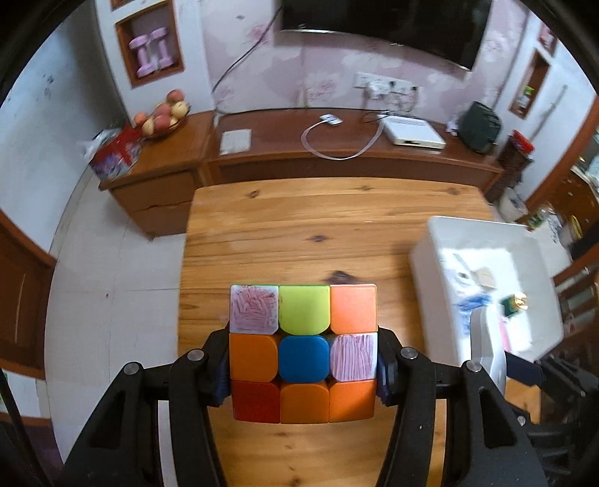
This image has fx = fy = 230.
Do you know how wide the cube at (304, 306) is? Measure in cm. 1.8 centimetres
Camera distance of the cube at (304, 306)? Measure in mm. 79 millimetres
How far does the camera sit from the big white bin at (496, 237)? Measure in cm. 32.0 centimetres
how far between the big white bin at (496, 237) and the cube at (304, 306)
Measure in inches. 17.5 inches
